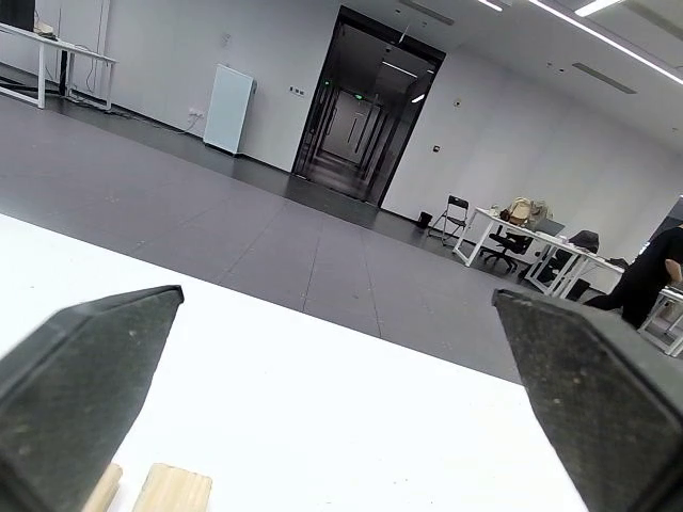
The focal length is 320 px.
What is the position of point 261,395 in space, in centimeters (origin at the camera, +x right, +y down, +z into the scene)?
(-6.9, 10.7, 28.7)

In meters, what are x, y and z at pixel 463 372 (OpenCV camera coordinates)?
(0.171, 0.135, 0.448)

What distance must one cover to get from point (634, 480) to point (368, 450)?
0.835 ft

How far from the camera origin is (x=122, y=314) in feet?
0.229

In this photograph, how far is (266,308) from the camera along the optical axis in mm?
410

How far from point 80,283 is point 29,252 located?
0.076 meters

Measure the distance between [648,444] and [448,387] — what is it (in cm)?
38.0

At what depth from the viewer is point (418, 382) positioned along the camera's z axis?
39.0 centimetres

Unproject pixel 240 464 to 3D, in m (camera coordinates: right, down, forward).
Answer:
(-0.069, 0.132, 0.227)

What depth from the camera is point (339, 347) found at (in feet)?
1.290

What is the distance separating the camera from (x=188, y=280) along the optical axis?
15.98 inches

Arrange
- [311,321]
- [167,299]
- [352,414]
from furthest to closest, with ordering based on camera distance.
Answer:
[311,321], [352,414], [167,299]

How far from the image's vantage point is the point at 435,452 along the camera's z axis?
0.302m

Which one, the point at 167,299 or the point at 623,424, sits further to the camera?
the point at 167,299

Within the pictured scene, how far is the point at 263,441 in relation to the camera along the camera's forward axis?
0.249 m

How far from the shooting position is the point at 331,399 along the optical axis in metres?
0.313

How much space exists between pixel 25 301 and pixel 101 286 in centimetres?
6.3

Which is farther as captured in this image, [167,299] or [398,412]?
[398,412]

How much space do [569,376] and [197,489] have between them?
0.223m

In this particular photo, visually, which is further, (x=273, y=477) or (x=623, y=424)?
(x=273, y=477)

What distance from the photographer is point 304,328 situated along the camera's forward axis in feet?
1.318

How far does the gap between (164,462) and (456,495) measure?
226 mm

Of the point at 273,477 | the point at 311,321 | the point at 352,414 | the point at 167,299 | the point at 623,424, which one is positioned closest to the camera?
the point at 623,424
